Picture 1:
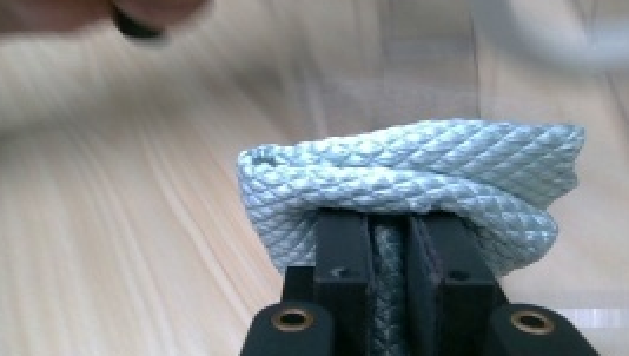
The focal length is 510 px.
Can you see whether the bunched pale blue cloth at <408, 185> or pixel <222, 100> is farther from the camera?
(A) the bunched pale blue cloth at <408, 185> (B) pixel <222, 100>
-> (B)
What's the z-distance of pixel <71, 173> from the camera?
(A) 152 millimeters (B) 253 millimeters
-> (B)
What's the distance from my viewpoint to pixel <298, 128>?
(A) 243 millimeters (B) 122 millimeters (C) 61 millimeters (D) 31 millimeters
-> (A)
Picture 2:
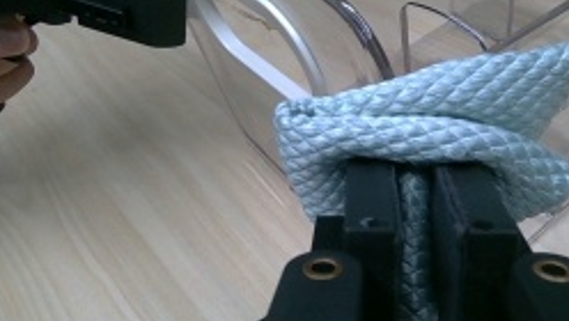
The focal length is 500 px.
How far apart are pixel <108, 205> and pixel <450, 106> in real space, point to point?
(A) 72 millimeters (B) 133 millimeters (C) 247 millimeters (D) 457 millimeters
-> (C)
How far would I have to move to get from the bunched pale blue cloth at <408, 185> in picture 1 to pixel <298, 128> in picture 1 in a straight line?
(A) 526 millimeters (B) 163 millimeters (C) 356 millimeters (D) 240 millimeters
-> (B)
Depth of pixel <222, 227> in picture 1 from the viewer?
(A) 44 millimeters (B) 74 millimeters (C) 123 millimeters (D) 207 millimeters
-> (D)
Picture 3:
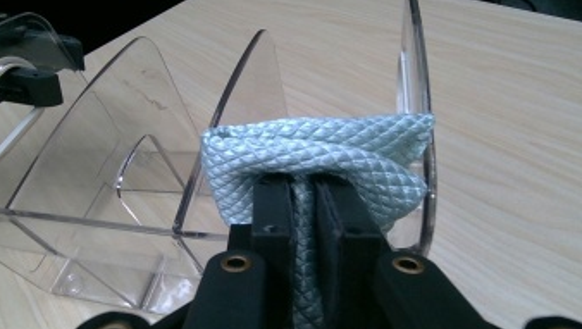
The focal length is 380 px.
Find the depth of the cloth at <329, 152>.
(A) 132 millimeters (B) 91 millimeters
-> (B)
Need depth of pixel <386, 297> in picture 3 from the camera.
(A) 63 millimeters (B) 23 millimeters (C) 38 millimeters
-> (A)
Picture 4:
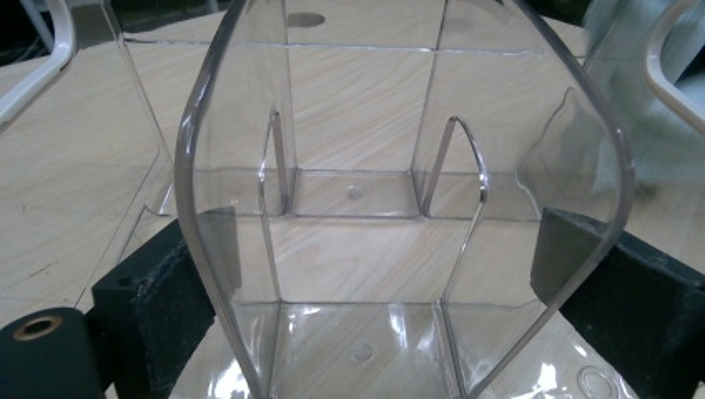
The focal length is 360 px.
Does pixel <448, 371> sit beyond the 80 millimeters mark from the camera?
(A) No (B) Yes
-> (B)
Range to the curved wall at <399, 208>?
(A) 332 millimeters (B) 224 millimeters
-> (B)
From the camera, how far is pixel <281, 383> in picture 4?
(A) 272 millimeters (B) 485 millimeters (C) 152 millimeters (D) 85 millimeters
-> (C)
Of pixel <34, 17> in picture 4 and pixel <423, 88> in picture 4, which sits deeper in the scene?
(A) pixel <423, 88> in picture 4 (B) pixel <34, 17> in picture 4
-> (B)
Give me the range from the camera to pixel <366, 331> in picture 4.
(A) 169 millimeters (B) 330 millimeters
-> (A)
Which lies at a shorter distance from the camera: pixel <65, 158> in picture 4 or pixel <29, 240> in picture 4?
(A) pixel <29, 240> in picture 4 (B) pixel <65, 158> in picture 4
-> (A)
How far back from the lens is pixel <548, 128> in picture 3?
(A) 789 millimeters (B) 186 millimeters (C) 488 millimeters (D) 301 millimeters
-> (D)
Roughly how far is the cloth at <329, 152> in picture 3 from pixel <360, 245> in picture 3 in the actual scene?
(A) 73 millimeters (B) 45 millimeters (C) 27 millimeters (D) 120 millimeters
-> (C)
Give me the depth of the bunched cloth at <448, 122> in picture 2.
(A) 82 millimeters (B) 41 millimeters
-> (A)
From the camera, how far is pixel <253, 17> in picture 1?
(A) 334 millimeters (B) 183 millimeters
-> (A)
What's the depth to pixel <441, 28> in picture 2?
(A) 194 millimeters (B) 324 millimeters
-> (B)
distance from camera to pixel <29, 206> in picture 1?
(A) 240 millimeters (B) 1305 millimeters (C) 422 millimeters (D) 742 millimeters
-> (A)
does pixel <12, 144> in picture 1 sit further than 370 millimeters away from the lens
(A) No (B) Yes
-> (A)
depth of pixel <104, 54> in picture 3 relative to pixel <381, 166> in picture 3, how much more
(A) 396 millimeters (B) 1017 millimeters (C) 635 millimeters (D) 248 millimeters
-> (A)
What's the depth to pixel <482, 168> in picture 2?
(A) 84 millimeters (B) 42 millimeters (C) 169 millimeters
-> (A)
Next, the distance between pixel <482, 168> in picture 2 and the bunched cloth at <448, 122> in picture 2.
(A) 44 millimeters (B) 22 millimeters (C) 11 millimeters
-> (C)
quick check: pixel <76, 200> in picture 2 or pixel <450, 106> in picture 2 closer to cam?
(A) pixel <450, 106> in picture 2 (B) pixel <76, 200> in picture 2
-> (A)
